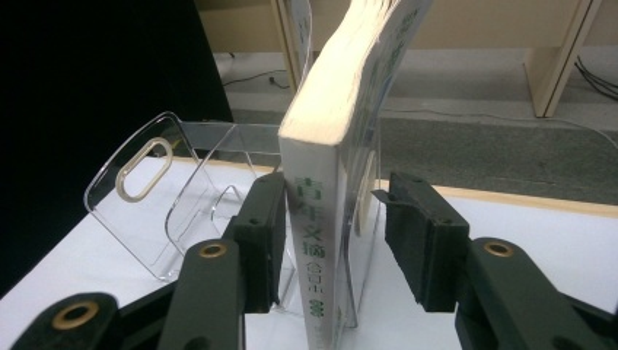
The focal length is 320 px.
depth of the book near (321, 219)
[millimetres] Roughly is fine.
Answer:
85 millimetres.
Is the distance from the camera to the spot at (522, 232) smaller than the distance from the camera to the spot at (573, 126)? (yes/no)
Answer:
Yes.
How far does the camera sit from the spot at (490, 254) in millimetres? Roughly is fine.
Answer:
68 millimetres.
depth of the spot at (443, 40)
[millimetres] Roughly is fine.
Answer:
1339 millimetres.
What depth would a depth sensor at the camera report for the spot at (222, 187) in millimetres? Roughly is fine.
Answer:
460 millimetres.
